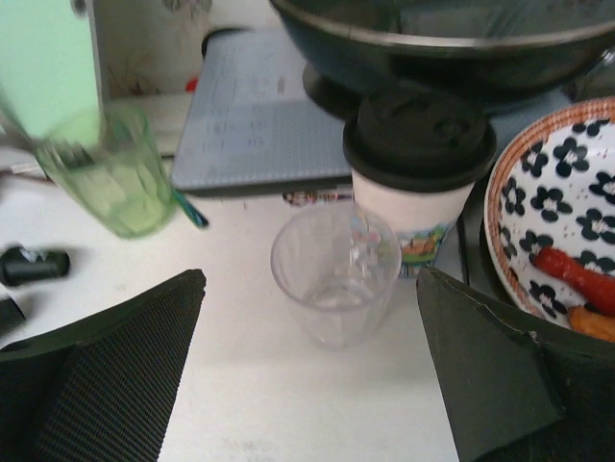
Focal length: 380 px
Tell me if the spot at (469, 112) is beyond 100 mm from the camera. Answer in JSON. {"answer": true}
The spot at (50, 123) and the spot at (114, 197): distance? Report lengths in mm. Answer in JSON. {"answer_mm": 135}
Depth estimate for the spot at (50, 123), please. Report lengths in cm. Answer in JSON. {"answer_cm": 34.9}
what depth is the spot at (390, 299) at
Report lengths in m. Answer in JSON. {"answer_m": 0.275}
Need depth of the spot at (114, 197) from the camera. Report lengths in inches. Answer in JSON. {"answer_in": 11.3}
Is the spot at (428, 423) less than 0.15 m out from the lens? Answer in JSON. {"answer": false}
